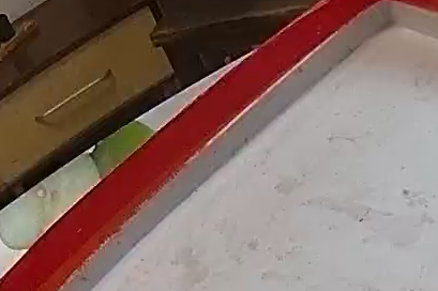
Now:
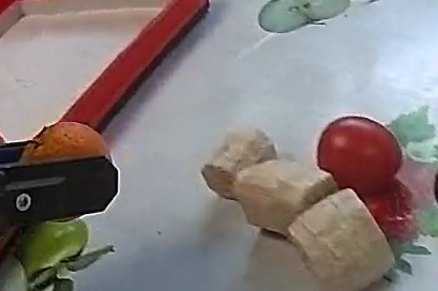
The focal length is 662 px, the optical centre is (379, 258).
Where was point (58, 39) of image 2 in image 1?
out of view
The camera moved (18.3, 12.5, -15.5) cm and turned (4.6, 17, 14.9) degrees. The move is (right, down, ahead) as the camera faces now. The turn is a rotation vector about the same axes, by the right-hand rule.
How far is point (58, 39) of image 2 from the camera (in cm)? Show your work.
Same point in image 1: out of view, so can't triangulate
Depth ~ 42.4 cm
